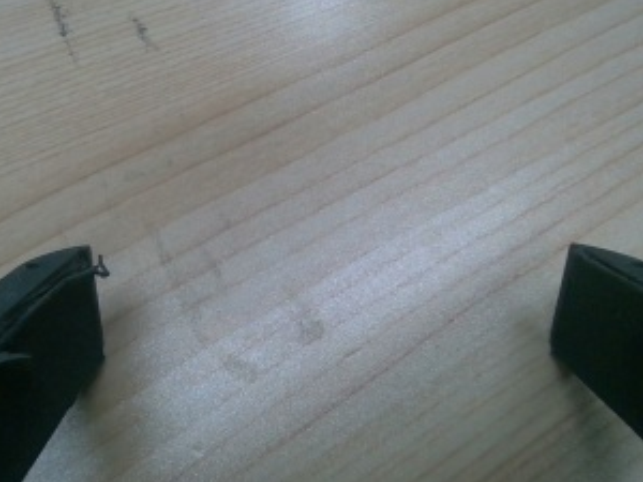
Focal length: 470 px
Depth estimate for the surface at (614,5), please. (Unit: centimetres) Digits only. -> 15.4
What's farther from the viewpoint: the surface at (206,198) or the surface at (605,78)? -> surface at (605,78)
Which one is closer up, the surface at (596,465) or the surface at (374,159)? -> surface at (596,465)
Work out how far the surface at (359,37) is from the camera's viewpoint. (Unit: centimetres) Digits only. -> 13.9
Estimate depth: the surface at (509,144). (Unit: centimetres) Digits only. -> 12.7
